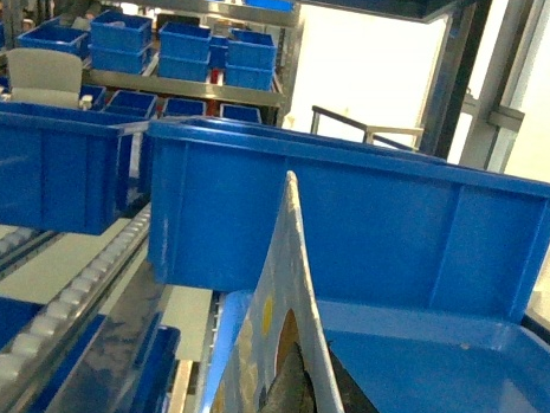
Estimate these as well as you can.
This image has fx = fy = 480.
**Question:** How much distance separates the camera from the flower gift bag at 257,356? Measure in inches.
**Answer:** 5 in

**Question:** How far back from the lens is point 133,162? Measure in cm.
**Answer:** 86 cm

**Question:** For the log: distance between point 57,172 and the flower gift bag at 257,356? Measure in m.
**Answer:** 0.63 m

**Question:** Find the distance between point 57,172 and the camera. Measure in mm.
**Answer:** 680 mm

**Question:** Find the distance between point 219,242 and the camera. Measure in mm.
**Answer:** 470 mm

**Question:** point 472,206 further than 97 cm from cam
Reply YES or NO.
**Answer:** NO

